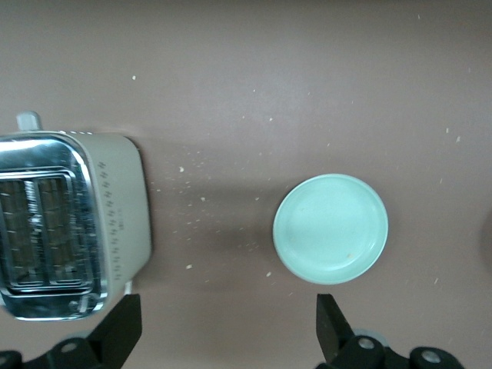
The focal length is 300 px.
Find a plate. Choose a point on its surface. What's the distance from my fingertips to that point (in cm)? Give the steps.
Where the fingertips would meet: pixel (229, 300), depth ~ 16.4 cm
Plate: pixel (330, 223), depth ~ 53.7 cm
Forward = object depth - fingertip depth = 53.7 - 16.4 = 37.3 cm
Right of the fingertips ~ 15.9 cm
Down from the fingertips ~ 0.2 cm
Total distance = sqrt(forward**2 + right**2 + down**2) = sqrt(37.3**2 + 15.9**2 + 0.2**2) = 40.5 cm
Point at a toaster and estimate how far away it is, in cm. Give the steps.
Location: (75, 224)
Edges: (75, 132), (75, 318)
Size in the image = 318 - 132 = 186 px
Actual size ~ 24.3 cm
Depth = focal length * actual size / size in the image = 300 * 24.3 / 186 = 39.2 cm
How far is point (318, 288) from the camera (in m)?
0.565
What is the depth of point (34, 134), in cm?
35.4
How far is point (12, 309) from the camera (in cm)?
38.8
